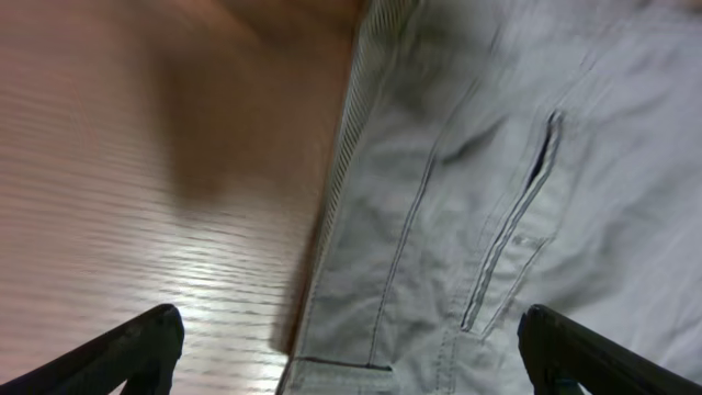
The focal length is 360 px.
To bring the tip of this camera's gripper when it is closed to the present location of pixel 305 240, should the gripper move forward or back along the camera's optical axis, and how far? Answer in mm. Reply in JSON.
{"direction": "forward", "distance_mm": 80}

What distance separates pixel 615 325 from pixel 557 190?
118 mm

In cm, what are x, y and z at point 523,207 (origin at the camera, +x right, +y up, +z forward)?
(9.9, -0.6, 20.7)

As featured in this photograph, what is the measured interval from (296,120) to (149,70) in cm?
6.2

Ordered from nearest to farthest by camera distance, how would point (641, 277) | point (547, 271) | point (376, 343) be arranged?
point (376, 343) < point (547, 271) < point (641, 277)

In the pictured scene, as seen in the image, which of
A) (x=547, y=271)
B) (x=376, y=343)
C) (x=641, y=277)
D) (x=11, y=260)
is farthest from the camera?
(x=641, y=277)

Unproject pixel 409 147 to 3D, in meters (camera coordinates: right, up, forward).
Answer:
(0.028, 0.026, 0.181)

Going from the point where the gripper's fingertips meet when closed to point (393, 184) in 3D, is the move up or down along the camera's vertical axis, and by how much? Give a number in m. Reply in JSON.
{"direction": "up", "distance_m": 0.041}

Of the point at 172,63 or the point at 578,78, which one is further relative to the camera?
the point at 578,78

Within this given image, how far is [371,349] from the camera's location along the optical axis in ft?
0.644

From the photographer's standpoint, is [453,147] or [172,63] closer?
[172,63]

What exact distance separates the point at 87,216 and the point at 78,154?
2.6 cm

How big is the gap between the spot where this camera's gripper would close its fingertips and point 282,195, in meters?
0.087

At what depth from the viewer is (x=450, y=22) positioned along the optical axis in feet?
0.571

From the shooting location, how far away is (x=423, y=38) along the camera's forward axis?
172 mm

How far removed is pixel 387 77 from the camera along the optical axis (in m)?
0.171

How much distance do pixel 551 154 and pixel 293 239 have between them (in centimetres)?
15.4

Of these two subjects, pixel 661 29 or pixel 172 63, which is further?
pixel 661 29

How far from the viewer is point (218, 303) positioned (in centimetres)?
16.9

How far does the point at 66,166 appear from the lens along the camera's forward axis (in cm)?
14.2

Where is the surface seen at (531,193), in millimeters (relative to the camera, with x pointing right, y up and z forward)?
(104, 3, 207)

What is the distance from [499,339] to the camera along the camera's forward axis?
22.0cm

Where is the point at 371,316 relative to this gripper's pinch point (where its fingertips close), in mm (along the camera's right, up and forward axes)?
(11, -30, 97)

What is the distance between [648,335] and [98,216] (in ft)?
1.166

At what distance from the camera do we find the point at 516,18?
0.183 m

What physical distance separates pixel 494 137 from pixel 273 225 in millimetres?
125

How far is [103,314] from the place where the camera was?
156 millimetres
